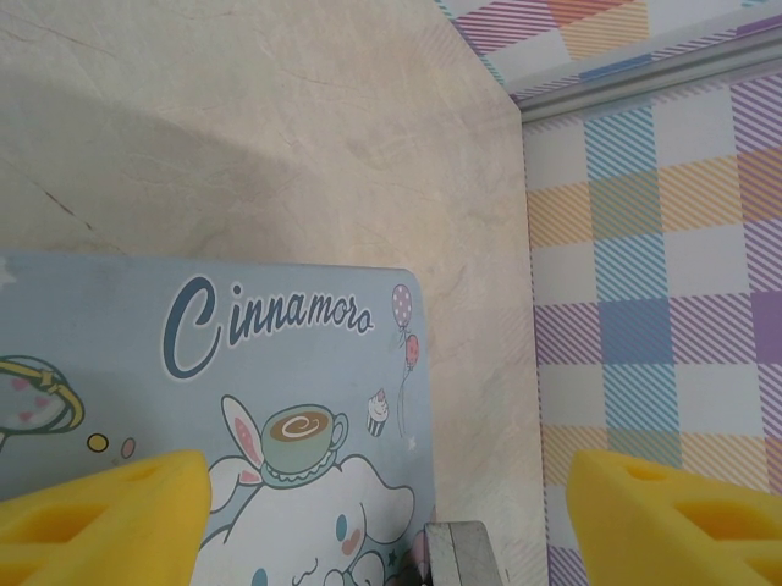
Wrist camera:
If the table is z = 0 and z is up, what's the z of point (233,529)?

~7.5 centimetres.

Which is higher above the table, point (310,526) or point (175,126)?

Point (310,526).

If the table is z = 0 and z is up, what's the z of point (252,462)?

~7.6 centimetres.

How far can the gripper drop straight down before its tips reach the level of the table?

~12.0 centimetres.

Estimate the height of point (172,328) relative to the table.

~7.6 centimetres.

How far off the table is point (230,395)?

~7.6 centimetres.

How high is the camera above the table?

~17.0 centimetres.

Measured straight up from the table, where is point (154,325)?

~7.6 centimetres.

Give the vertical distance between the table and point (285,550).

~7.5 centimetres.

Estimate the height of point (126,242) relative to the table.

~0.0 centimetres.

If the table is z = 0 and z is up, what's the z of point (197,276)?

~7.6 centimetres.

